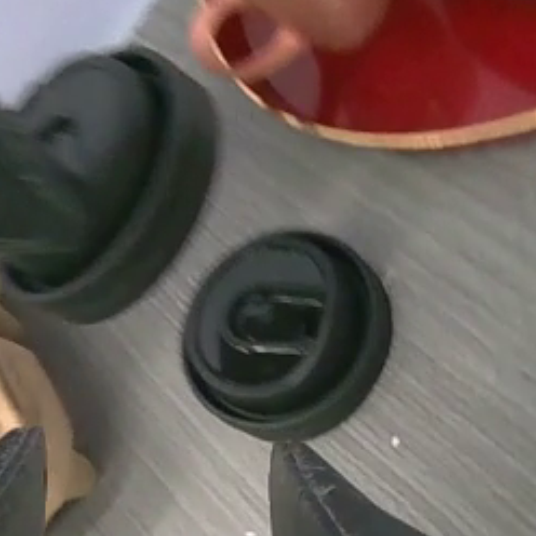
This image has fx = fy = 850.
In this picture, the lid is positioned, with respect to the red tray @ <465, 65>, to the left.
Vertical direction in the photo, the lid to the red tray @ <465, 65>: up.
